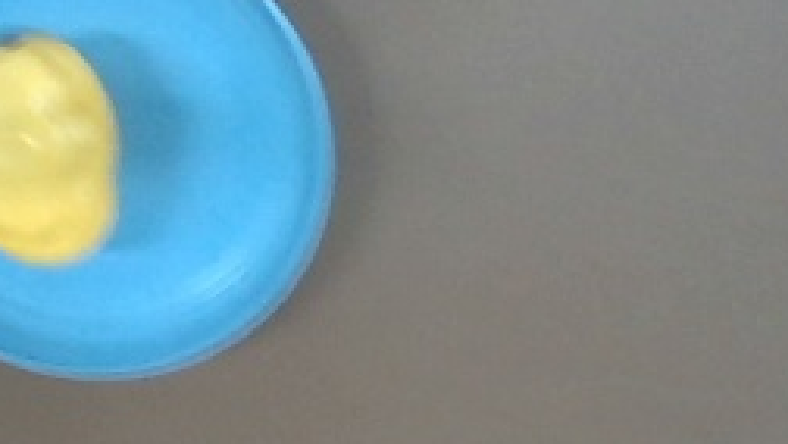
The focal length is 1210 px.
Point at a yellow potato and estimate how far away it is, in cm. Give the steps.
Position in the image: (26, 114)
Edges: (29, 35), (29, 261)
Size in the image = 261 - 35 = 226 px
True size ≈ 8.6 cm
Distance from the camera = focal length × true size / size in the image = 1210 × 8.6 / 226 = 46.0 cm
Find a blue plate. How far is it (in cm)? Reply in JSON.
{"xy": [207, 73], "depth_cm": 47.9}
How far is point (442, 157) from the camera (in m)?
0.496
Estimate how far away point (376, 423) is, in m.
0.541
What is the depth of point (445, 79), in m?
0.485
